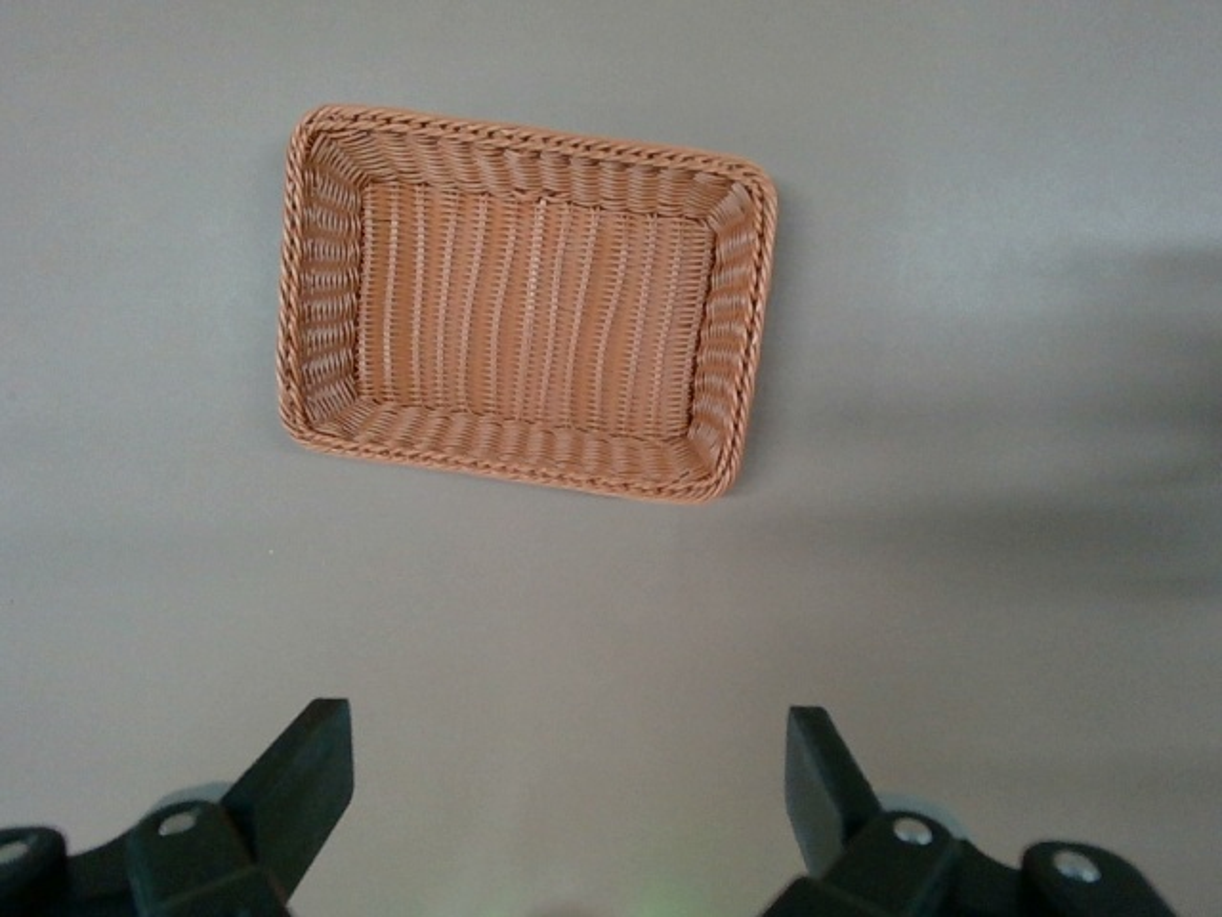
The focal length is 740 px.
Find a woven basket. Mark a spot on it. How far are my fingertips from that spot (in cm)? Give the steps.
Where the fingertips would meet: pixel (570, 746), depth ≈ 16.4 cm
Woven basket: pixel (321, 287), depth ≈ 55.2 cm
Forward = object depth - fingertip depth = 55.2 - 16.4 = 38.8 cm
Right of the fingertips ≈ -21.1 cm
Down from the fingertips ≈ -19.6 cm
Total distance = √(forward² + right² + down²) = √(38.8² + (-21.1)² + (-19.6)²) = 48.3 cm
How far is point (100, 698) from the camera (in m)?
0.662
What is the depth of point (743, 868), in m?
0.673
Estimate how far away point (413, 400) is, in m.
0.600
